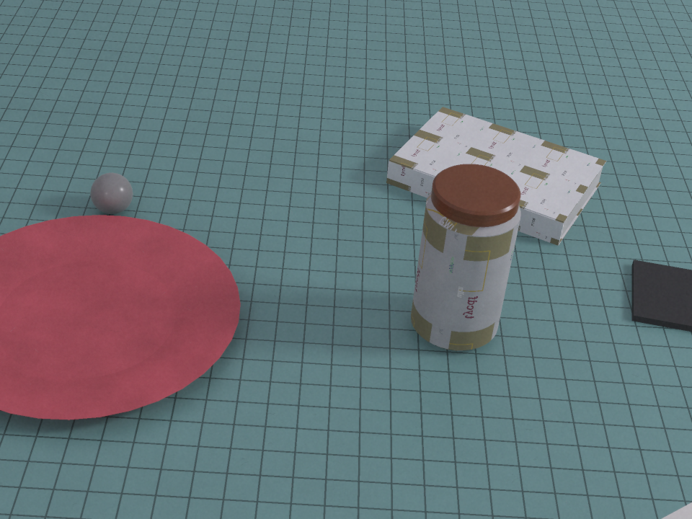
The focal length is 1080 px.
How far is the ball at column 111, row 193 from where the picture was taken?
[1] 0.70m
[2] 0.34m
[3] 1.02m
[4] 0.49m
3
Tell me the distance from the viewpoint to the jar at column 465, row 256.
[1] 1.43m
[2] 0.51m
[3] 2.39m
[4] 0.85m
4
Could you estimate how far the book at column 516, row 153 is from the camera?
[1] 1.79m
[2] 0.44m
[3] 1.12m
[4] 0.71m
3
Check which of point column 205, row 109 and point column 96, row 181 is farther from the camera.
[1] point column 96, row 181
[2] point column 205, row 109
2
Does point column 110, row 435 sit beyond the 1m mark from the camera?
[1] No
[2] Yes
1
Does the plate at column 107, row 315 sit beyond the 2m mark from the camera?
[1] No
[2] Yes
1
